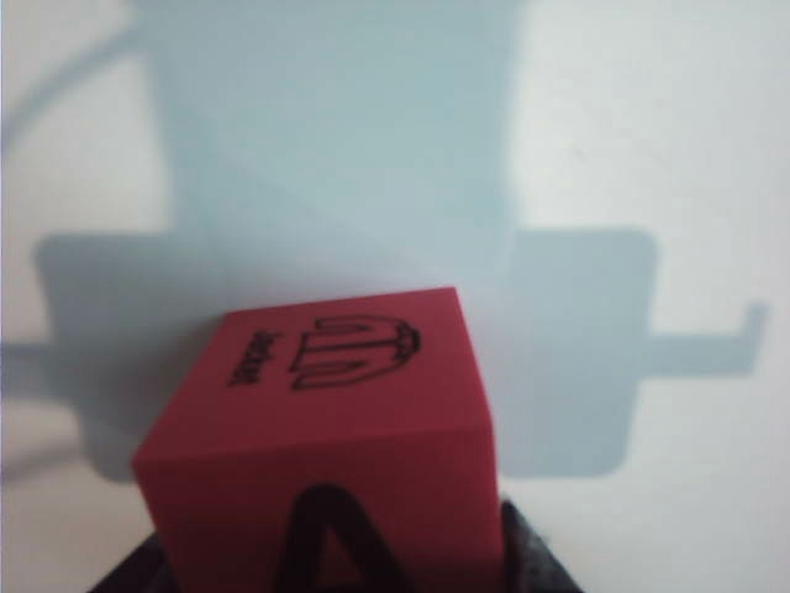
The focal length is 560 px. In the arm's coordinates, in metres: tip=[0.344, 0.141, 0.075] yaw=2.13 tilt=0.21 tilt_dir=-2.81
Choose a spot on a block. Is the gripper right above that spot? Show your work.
Block: at (316, 457)
Going straight down, the gripper lands at: (349, 513)
Offset right in the image ~ -0.004 m
Offset up in the image ~ 0.019 m
Image right, in the arm's axes = (cos(yaw), sin(yaw)) = (cos(2.13), sin(2.13)) = (-0.531, 0.848)
Image up, in the arm's axes = (-sin(yaw), cos(yaw)) = (-0.848, -0.531)
Move = offset right * image right + offset up * image up = -0.004 * (-0.531, 0.848) + 0.019 * (-0.848, -0.531) = (-0.014, -0.013) m
Goal = tip + move = (0.344, 0.141) + (-0.014, -0.013) = (0.330, 0.128) m
Distance to move = sqrt((-0.014)**2 + (-0.013)**2) = 0.019 m
Lined up (within 0.02 m)? 0.019 < 0.02, so yes
